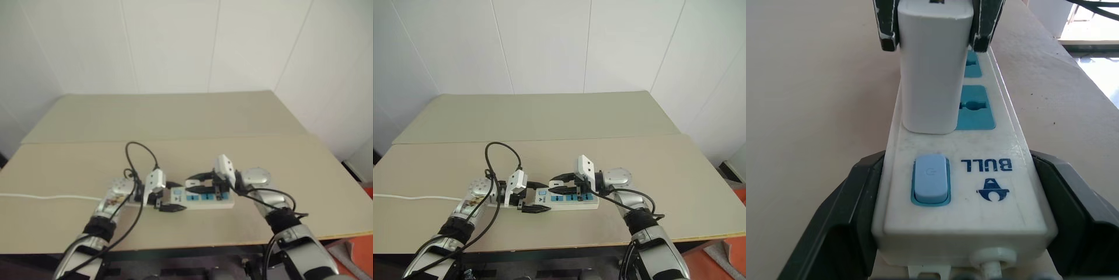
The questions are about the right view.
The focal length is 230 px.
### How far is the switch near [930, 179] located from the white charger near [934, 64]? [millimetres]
Around 39 millimetres.

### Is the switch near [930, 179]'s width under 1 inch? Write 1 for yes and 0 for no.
1

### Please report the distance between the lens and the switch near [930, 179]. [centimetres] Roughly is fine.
The depth is 8 centimetres.

